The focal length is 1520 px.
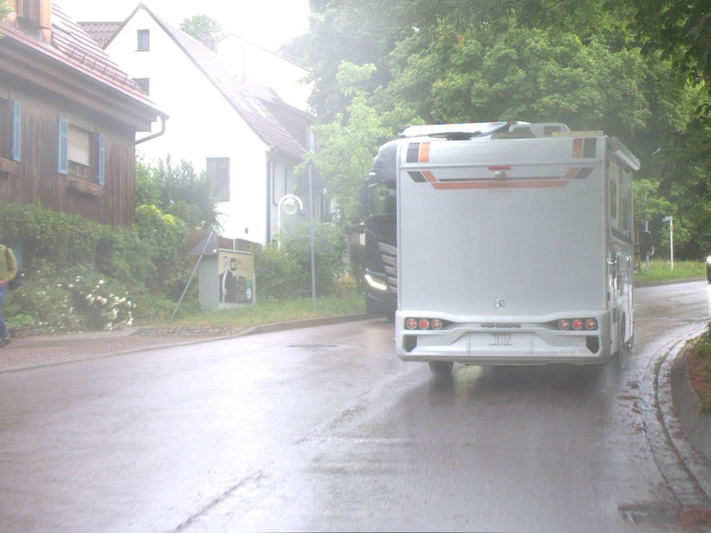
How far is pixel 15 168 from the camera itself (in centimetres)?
2804

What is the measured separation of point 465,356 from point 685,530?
23.0ft

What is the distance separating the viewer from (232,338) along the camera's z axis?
24.6 meters

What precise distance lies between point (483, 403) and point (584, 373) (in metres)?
1.06

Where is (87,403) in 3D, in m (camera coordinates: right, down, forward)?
(-2.58, 1.31, 14.72)

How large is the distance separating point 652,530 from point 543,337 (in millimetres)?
6875

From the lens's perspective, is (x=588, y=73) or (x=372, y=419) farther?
(x=588, y=73)

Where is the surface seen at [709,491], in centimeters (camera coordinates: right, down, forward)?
(222, 141, 953)

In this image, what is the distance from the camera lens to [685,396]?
49.2 feet

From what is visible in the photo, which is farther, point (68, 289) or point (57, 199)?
point (57, 199)

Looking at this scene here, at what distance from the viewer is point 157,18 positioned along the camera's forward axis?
48.6 meters

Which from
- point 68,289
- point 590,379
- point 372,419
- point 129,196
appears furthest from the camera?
point 129,196

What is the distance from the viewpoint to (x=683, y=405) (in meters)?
14.1

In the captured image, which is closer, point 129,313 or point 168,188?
point 129,313

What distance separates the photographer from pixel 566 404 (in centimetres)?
1513

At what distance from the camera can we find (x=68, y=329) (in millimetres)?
27567

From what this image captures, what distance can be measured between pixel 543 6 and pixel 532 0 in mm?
196

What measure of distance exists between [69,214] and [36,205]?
3.03 ft

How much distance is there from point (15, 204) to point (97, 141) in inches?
228

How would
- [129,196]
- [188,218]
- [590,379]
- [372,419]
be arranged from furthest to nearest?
1. [188,218]
2. [129,196]
3. [590,379]
4. [372,419]

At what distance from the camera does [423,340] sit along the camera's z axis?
1551 centimetres

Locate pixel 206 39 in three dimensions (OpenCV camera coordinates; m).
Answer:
(-5.21, -7.89, 53.26)

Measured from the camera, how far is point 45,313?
2739 cm
